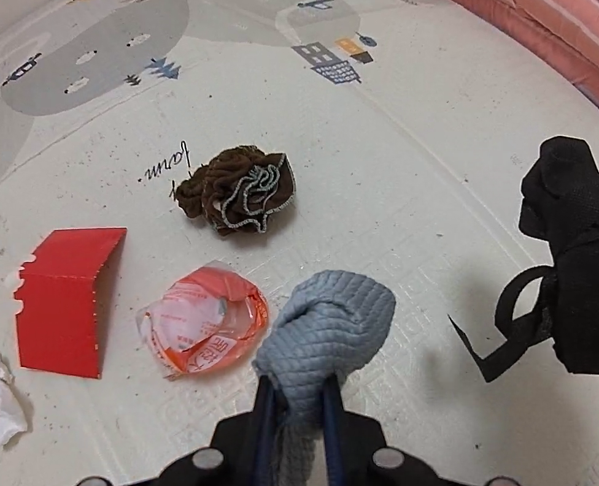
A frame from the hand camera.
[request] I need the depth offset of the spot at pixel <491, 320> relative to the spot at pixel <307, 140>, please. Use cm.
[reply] -9.3 centimeters
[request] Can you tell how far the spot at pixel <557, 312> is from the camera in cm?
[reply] 14.0 centimeters
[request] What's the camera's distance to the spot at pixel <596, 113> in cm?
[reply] 44.8 centimeters
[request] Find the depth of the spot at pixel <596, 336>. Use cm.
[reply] 12.5 centimeters
